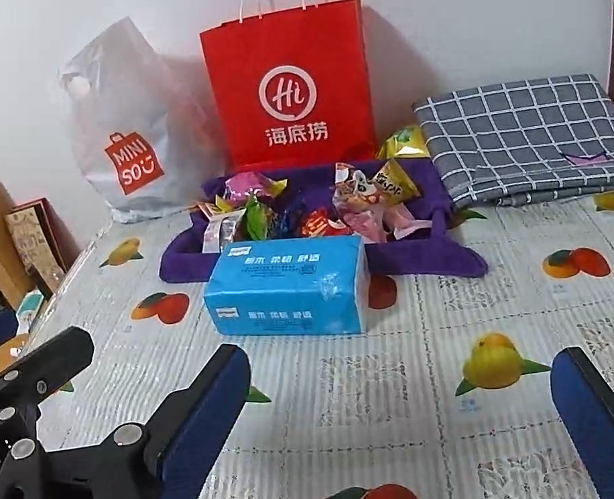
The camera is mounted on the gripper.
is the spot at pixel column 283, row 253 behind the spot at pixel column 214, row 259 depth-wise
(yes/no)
no
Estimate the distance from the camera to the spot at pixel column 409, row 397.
317 mm
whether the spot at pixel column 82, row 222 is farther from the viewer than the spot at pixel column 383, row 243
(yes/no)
yes
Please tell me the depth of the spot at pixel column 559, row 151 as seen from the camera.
514 mm
